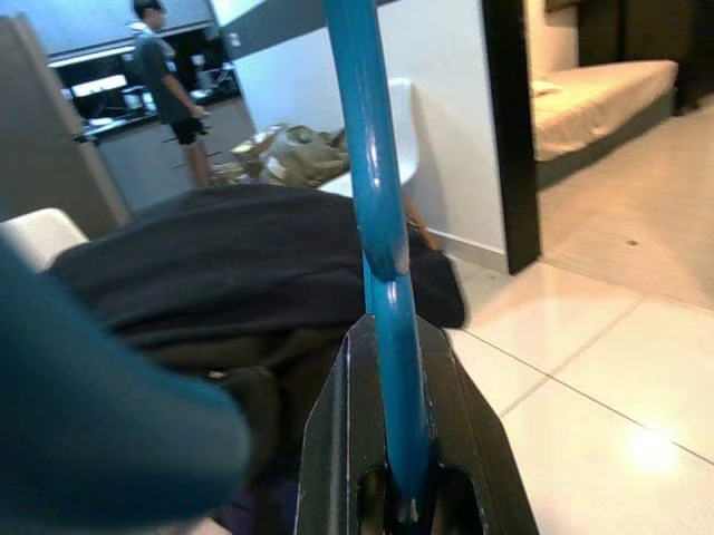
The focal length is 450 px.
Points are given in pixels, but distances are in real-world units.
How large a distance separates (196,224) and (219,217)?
0.055ft

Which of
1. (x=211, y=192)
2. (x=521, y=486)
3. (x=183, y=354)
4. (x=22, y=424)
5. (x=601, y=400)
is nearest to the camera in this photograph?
(x=521, y=486)

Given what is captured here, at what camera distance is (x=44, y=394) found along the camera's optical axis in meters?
0.113

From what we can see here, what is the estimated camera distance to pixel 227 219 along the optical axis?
33.5cm

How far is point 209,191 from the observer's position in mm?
377

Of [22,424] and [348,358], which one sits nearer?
[348,358]

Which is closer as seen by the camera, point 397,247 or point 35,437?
point 397,247

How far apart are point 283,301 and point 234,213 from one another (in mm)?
104

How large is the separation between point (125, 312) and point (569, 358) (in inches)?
46.25

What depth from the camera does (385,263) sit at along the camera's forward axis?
0.216 ft

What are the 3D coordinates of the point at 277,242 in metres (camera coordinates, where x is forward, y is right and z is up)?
(0.318, -0.055, 0.014)

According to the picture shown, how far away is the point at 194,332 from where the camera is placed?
24.7cm

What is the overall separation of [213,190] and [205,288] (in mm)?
133

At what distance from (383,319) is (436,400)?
19 mm

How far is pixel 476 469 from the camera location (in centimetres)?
6.5

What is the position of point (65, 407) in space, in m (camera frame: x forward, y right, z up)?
(0.087, -0.056, -0.028)

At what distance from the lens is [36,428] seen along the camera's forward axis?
0.117 m

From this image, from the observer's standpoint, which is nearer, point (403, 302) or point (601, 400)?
point (403, 302)

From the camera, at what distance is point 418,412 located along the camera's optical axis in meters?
0.067

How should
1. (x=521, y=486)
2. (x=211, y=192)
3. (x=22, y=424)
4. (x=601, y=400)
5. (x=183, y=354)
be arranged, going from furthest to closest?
1. (x=601, y=400)
2. (x=211, y=192)
3. (x=183, y=354)
4. (x=22, y=424)
5. (x=521, y=486)

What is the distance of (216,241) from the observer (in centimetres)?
31.4

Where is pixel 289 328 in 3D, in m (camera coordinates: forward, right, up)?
(0.257, -0.037, -0.037)
